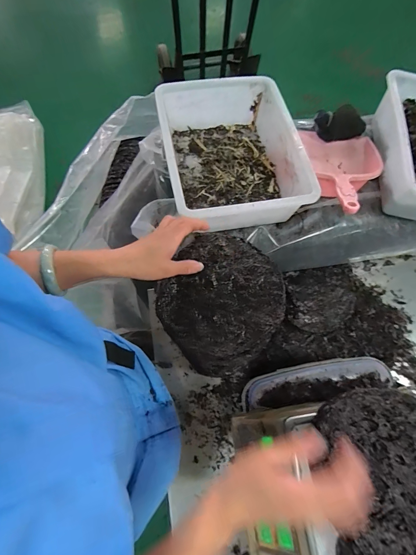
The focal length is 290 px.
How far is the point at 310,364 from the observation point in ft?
1.946

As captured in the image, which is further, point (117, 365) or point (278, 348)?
point (278, 348)

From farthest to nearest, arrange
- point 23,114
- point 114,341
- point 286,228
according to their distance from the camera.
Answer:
point 23,114 > point 286,228 > point 114,341

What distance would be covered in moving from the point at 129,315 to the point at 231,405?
13.56 inches

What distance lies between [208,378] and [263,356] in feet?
0.470

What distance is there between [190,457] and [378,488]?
41.1cm

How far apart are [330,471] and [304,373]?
0.968 feet

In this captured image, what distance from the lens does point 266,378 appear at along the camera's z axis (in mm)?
573

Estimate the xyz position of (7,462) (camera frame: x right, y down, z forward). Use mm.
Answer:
(-118, 109, 173)

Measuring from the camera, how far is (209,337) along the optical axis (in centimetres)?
46.3

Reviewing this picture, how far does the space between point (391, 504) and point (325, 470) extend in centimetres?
15.6

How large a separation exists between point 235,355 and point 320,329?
0.327 meters

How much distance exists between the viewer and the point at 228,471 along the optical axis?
1.000 feet

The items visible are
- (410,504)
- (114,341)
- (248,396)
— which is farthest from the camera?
(248,396)

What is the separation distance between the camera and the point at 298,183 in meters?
0.606

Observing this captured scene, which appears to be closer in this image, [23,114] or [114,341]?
[114,341]

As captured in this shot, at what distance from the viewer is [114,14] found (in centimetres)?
206.9

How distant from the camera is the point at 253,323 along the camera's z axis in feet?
1.490

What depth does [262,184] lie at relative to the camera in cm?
68.5

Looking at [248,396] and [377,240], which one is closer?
[248,396]

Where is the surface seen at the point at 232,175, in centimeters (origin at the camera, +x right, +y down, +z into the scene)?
(5.6, -23.8, 68.7)

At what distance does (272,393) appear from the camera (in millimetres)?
550

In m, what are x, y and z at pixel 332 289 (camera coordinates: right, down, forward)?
(0.308, 0.030, 0.725)
